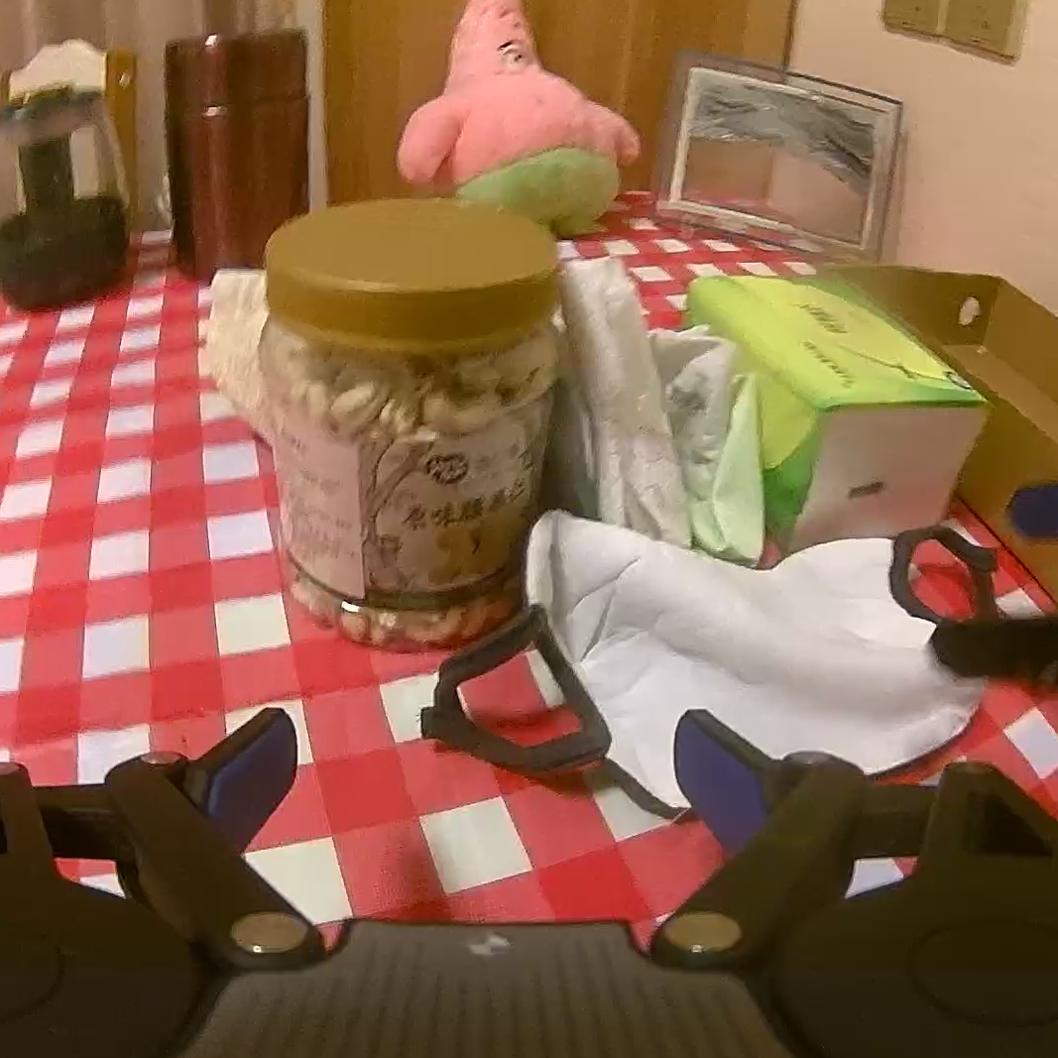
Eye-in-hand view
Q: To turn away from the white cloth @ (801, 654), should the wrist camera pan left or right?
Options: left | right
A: left
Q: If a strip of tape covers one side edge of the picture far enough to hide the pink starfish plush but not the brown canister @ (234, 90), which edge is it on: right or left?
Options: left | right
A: right
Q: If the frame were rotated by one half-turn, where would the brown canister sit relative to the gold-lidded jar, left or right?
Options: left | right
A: right
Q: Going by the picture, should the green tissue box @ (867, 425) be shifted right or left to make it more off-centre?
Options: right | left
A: right
